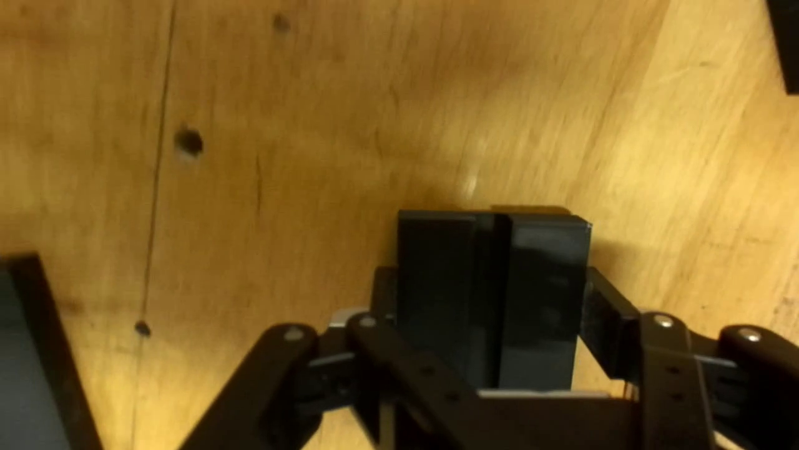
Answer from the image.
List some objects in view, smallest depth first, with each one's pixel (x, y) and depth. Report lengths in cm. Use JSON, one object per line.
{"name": "black flat panel", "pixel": [436, 250], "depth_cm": 14.8}
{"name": "black flat panel", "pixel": [549, 254], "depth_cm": 15.1}
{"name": "black plastic part", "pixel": [497, 297], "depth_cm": 15.9}
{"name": "black plastic part", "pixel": [44, 405], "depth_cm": 15.9}

